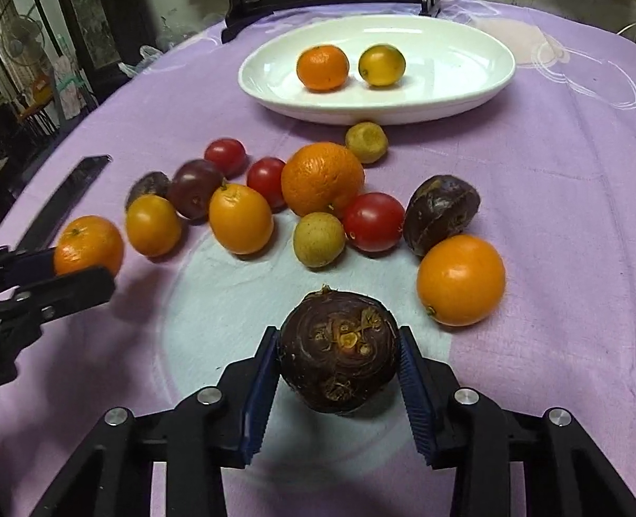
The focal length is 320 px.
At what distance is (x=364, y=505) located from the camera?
0.099 metres

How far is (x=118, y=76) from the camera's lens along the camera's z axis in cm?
125.8

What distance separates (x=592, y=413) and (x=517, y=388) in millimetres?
43

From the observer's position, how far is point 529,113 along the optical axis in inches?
8.15

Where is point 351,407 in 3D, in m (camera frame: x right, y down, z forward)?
(0.011, 0.051, 0.103)

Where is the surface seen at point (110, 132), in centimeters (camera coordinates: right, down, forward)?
(-27.4, -16.2, 33.8)

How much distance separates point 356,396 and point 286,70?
32.1 cm

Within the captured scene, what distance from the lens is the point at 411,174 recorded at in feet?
0.626

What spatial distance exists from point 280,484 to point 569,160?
26.1cm

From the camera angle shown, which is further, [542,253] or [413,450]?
[542,253]

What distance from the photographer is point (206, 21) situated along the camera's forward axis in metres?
1.111

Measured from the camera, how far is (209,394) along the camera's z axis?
0.260 ft

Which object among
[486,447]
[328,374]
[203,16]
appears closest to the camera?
[486,447]

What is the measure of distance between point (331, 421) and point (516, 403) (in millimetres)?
79

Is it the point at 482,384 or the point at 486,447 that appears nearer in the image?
the point at 486,447

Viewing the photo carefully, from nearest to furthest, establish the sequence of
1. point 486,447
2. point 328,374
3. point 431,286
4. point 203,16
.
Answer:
point 486,447 → point 328,374 → point 431,286 → point 203,16

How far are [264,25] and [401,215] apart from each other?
522 millimetres

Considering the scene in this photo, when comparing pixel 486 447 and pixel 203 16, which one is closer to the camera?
pixel 486 447

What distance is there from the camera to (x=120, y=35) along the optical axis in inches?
41.03

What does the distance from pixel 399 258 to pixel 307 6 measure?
20.17 inches

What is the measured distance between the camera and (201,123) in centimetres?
28.3

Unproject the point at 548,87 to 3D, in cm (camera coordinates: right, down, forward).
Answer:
(22.0, -16.6, 22.2)

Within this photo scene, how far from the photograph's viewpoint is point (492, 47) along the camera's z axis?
0.236 meters
